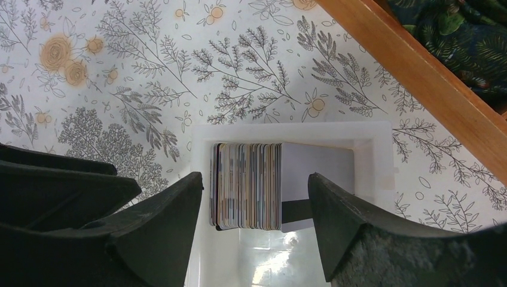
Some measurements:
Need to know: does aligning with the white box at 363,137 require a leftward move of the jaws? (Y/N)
N
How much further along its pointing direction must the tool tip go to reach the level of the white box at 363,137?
Around 0.014 meters
